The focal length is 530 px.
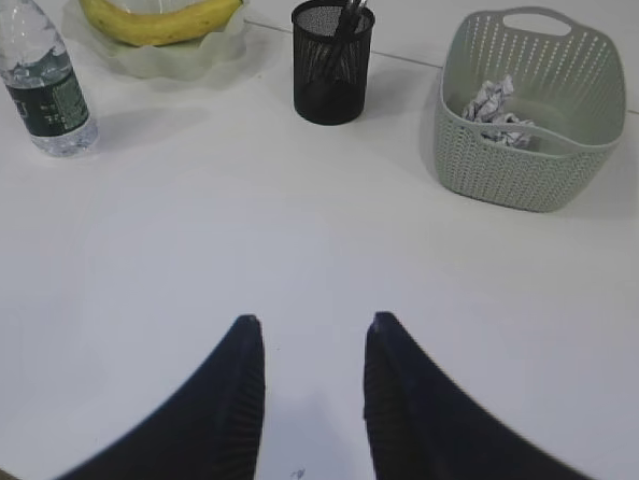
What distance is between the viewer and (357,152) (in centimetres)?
54.0

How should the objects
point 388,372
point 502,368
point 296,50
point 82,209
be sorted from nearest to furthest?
1. point 388,372
2. point 502,368
3. point 82,209
4. point 296,50

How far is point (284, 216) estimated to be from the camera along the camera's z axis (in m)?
0.48

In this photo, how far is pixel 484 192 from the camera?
0.48 m

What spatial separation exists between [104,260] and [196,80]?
0.893 feet

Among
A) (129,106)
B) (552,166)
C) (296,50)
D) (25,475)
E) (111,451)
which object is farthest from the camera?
(129,106)

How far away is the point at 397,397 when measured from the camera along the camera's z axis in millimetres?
86

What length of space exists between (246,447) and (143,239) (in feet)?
1.29

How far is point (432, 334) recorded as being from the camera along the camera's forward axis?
0.40 metres

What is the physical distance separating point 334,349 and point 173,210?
0.20 m

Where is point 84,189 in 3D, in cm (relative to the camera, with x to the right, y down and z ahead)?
(-22.2, -4.7, 49.9)

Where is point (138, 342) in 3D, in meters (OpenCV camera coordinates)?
(-0.135, 0.076, 0.397)

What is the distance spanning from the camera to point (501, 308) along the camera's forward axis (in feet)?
1.38

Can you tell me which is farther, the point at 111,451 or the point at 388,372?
the point at 388,372

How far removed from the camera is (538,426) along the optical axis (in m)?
0.36

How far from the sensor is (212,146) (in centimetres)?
54.1

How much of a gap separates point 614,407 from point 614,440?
24 millimetres

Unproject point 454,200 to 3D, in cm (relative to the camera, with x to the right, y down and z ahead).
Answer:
(12.7, -3.7, 49.7)

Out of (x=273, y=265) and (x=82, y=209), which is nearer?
(x=273, y=265)

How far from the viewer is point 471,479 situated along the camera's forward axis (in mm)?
63

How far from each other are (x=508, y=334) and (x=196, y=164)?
0.33m

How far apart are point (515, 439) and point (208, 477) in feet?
0.13

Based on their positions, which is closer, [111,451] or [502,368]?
[111,451]
